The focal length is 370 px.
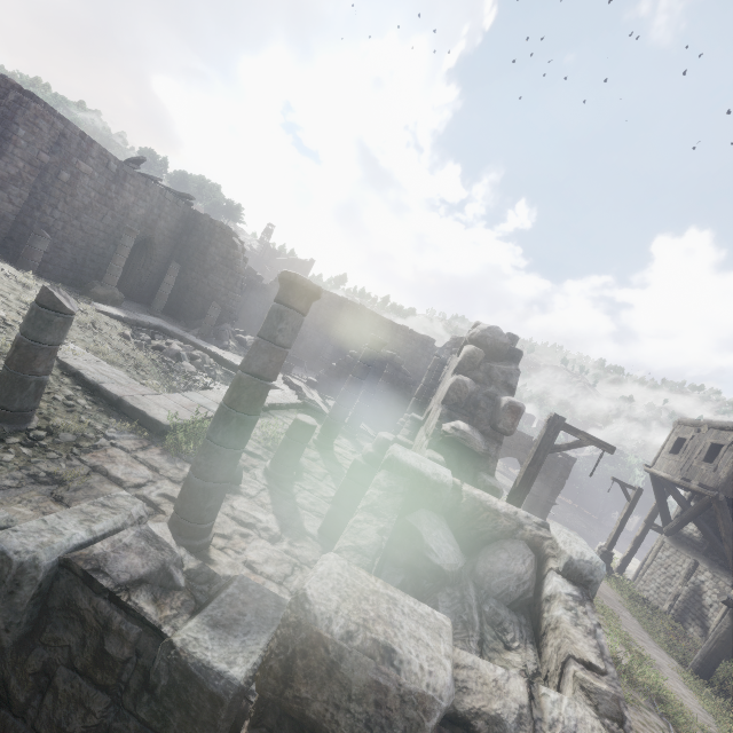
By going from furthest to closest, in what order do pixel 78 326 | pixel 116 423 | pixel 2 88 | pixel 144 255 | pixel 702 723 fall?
1. pixel 144 255
2. pixel 2 88
3. pixel 78 326
4. pixel 702 723
5. pixel 116 423

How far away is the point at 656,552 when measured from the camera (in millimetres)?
18656

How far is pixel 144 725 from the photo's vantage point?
6.12 feet

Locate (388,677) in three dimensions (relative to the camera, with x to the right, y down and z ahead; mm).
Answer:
(79, 1106, 1304)

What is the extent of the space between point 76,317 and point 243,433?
1045 cm

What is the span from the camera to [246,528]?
6109mm

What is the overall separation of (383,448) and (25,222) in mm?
19405

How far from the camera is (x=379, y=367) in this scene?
21.6 metres

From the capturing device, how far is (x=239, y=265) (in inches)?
925

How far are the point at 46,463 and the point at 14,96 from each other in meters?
17.5

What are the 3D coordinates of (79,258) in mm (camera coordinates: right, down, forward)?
(-14763, -5569, 18859)

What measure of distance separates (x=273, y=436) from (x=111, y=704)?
8816mm

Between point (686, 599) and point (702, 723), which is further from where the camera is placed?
point (686, 599)

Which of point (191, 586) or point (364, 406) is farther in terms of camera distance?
point (364, 406)

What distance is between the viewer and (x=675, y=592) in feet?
53.7

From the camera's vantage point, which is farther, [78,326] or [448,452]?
[78,326]

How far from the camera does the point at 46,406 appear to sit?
6.51 m

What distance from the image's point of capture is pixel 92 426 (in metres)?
6.77

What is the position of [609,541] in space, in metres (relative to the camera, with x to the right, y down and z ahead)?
(12.48, 8.96, 18.80)

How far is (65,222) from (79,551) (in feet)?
70.6

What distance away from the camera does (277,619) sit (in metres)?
2.25

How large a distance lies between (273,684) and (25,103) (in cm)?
2136

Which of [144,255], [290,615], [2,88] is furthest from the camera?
[144,255]
